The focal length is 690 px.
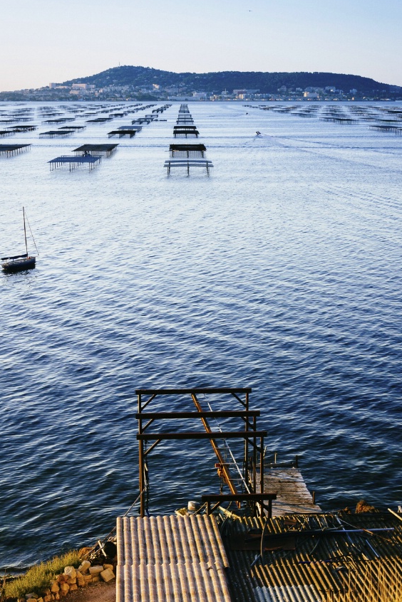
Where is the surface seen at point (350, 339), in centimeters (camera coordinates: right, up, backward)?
(1323, -345, -6072)

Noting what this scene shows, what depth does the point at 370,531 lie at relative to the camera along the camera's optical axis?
96.6 feet

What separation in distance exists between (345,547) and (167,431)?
21630mm

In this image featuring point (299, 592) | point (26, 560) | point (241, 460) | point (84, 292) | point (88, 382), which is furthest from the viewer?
point (84, 292)

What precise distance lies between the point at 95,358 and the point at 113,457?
51.3ft

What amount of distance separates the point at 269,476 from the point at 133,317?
3216 centimetres

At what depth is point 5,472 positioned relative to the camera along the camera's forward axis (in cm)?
4271

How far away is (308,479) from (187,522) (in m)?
15.1

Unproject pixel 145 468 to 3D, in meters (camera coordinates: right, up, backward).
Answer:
(-2.95, -8.85, -36.24)

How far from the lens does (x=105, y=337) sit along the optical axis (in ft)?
208

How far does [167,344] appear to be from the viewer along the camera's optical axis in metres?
61.0

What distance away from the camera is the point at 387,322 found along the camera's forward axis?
64923 millimetres

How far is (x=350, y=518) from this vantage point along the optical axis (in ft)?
101

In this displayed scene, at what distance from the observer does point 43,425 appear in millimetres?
48530

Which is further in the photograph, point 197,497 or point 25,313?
point 25,313

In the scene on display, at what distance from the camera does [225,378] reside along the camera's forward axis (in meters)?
53.5

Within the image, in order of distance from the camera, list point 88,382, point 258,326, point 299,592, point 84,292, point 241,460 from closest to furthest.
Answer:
1. point 299,592
2. point 241,460
3. point 88,382
4. point 258,326
5. point 84,292

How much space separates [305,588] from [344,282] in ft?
184

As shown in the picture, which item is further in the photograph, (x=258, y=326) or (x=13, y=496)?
(x=258, y=326)

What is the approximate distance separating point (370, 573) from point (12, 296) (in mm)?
58713

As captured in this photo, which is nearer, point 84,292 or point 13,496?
point 13,496

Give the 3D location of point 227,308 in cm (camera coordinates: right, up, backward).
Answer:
(274, -78, -7036)

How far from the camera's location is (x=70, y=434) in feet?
155
